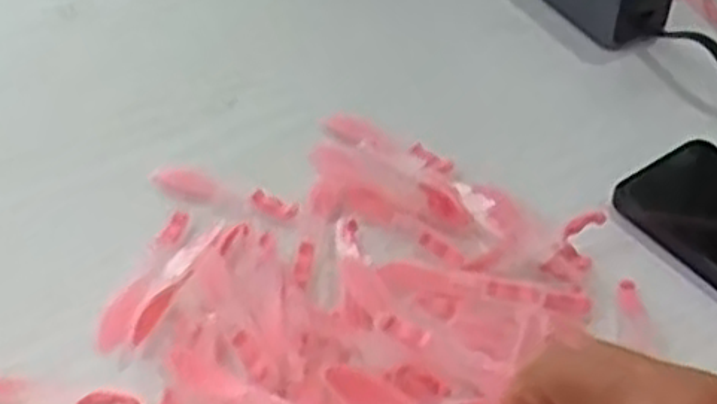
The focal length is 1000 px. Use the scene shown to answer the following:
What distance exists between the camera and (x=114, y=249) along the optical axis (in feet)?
1.548

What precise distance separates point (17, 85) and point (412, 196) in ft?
0.768

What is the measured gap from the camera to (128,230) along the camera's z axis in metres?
0.481

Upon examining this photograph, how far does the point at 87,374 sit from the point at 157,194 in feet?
0.359

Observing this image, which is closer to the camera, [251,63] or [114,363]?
[114,363]

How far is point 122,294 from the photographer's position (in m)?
0.446

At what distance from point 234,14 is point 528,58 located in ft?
0.597

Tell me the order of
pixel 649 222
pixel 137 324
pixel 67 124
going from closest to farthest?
pixel 137 324
pixel 649 222
pixel 67 124

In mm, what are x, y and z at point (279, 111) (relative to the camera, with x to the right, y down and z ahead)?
(-43, -50, 553)

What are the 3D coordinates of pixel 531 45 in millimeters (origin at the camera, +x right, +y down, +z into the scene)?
(103, -93, 585)

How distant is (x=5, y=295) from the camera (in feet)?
1.507

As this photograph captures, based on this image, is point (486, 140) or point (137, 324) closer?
point (137, 324)

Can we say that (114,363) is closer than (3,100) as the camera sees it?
Yes

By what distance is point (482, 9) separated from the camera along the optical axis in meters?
0.612

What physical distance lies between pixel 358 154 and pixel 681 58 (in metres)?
0.213

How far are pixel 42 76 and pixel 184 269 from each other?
18.6cm

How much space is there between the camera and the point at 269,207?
19.15 inches

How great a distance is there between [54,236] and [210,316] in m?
0.111

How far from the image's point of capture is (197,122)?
1.787ft

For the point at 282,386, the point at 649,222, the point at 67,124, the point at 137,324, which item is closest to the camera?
the point at 282,386

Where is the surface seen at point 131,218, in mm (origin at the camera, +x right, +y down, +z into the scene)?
(-106, 7, 486)

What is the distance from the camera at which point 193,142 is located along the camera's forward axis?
533mm

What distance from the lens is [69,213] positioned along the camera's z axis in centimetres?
49.5
